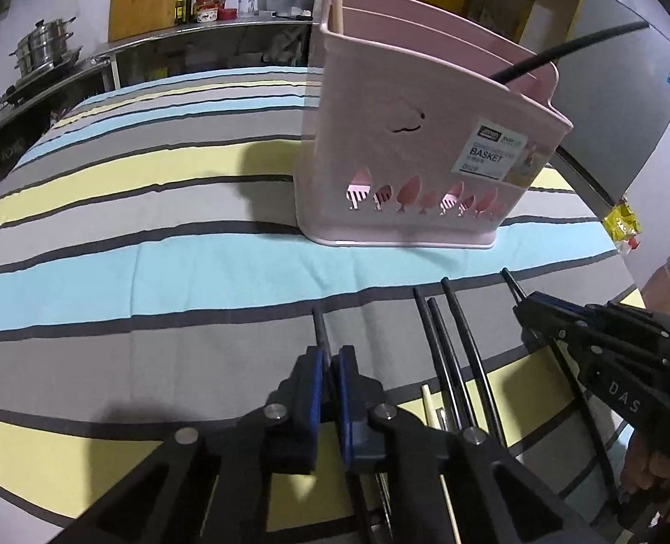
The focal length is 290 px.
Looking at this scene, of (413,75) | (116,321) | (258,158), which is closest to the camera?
(413,75)

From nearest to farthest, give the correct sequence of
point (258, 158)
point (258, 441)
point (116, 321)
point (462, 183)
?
point (258, 441)
point (116, 321)
point (462, 183)
point (258, 158)

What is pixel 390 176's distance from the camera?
5.27 inches

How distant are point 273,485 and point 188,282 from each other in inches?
4.00

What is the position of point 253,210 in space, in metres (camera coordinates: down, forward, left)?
(-0.037, 0.165, 0.048)

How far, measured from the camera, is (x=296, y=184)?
18.4 cm

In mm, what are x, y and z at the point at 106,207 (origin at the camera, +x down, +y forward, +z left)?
(-45, 146, 154)

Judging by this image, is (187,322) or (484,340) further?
(484,340)

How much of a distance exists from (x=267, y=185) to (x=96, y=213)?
0.402ft

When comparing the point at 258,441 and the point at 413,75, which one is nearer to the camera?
the point at 258,441

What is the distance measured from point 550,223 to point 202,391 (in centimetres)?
31.1

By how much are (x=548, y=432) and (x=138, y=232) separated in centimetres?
26.9

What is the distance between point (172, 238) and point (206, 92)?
24.4 centimetres

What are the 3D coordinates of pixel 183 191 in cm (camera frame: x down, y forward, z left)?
(-5.3, 16.4, 9.8)

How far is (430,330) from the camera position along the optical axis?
14.0cm

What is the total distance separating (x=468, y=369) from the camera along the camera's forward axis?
0.431 feet

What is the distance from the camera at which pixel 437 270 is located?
0.536 ft

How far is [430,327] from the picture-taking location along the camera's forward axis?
0.460 ft

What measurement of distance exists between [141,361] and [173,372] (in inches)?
0.69

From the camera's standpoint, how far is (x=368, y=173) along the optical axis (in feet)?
0.431

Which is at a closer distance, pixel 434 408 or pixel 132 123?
pixel 434 408

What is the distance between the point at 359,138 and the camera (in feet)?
0.377

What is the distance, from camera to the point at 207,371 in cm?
10.9
